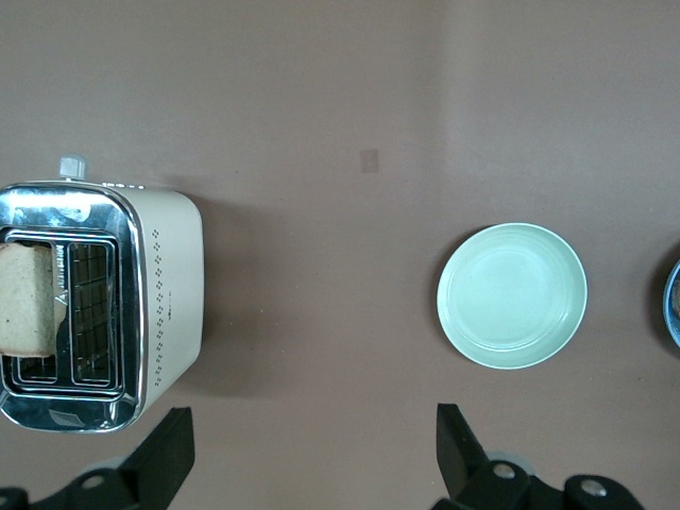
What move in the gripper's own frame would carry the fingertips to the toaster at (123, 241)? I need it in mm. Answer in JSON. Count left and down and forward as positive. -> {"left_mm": 194, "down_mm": -60, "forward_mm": 221}
